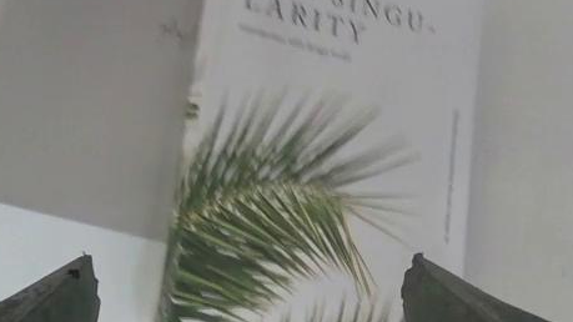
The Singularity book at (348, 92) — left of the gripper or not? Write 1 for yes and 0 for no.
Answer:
0
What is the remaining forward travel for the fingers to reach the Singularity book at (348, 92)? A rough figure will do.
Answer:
16 cm
